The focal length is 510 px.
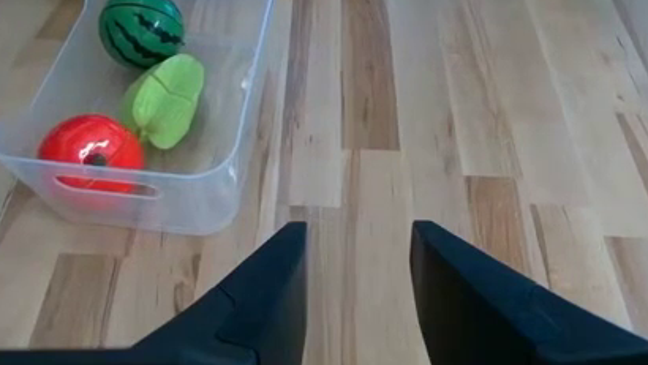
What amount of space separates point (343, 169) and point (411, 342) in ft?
0.41

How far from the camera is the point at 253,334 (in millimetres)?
62

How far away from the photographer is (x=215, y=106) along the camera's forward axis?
1.270ft

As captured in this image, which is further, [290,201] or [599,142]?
[599,142]

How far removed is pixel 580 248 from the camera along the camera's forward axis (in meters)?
0.34

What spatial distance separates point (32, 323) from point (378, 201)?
222mm

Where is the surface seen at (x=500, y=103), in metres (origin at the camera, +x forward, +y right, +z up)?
(0.408, 0.140, 0.063)

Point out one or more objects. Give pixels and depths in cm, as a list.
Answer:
- striped round green fruit [141, 27]: 35.4 cm

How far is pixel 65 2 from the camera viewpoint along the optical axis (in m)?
0.44

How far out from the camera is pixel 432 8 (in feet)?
1.53

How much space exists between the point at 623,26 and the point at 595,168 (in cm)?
18.1

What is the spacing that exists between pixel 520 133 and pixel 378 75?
119 mm

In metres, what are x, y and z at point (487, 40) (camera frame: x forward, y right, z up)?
(0.448, 0.144, 0.126)

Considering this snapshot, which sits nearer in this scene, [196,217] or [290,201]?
[196,217]

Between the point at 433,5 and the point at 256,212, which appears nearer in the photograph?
the point at 256,212

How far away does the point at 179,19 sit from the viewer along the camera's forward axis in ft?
1.25

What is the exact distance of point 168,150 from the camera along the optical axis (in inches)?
14.25

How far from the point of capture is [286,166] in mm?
362
